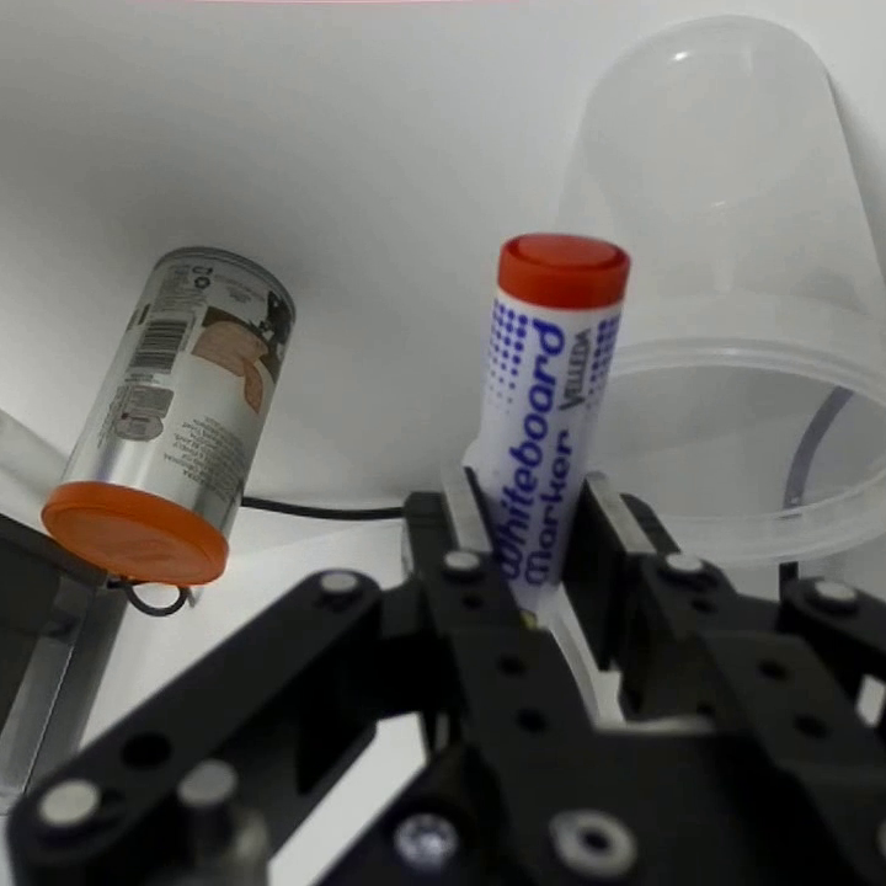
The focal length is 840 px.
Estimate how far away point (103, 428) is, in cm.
33.9
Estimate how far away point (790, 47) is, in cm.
24.6
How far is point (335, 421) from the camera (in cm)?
48.5
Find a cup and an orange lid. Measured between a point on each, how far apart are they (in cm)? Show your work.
Cup: pixel (722, 172), depth: about 28.4 cm
Orange lid: pixel (138, 534), depth: about 33.3 cm
Offset across the image: about 24.4 cm
Depth offset = 33.3 - 28.4 = 4.9 cm
Straight-line distance = sqrt(offset across the image^2 + depth offset^2) = sqrt(24.4^2 + 4.9^2) = 24.9 cm
